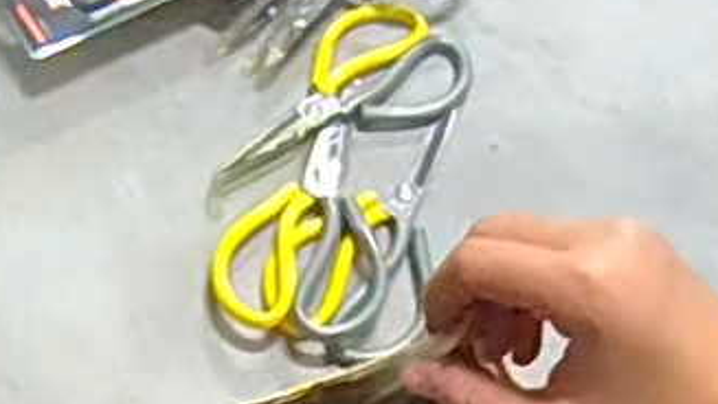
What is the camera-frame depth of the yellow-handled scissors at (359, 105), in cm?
83.8
